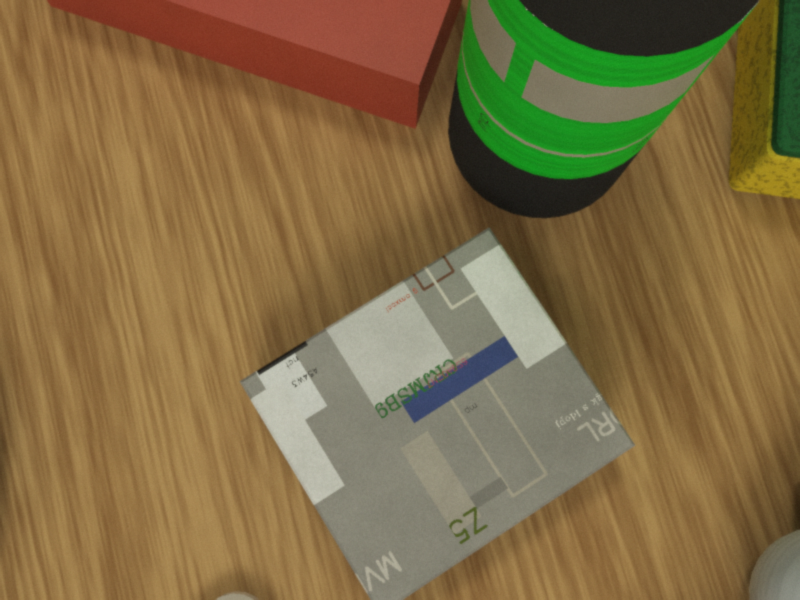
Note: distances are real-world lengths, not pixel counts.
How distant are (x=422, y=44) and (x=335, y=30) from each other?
0.085 feet

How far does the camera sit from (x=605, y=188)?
0.277 m

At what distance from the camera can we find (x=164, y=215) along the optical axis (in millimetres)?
287

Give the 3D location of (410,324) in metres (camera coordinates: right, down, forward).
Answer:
(0.003, 0.007, 0.253)

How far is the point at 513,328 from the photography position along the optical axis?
25.3cm

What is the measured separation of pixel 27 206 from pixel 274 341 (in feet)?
0.299

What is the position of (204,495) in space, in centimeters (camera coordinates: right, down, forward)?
(-5.9, 5.9, 27.1)

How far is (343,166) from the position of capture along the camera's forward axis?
29.1 cm

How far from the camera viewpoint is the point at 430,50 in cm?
26.2

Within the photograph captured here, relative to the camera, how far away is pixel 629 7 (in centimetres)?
15.9

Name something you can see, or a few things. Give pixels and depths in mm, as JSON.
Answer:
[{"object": "box", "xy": [435, 417], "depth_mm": 248}]

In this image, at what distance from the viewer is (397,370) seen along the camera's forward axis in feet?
0.821

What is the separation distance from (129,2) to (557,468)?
7.42 inches

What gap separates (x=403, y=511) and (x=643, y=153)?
0.141 m

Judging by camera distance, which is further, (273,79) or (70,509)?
(273,79)

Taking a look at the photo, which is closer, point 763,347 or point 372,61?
point 372,61

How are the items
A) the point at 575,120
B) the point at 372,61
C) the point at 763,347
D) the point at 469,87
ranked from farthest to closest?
the point at 763,347 > the point at 372,61 > the point at 469,87 > the point at 575,120

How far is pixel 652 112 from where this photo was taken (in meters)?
0.210
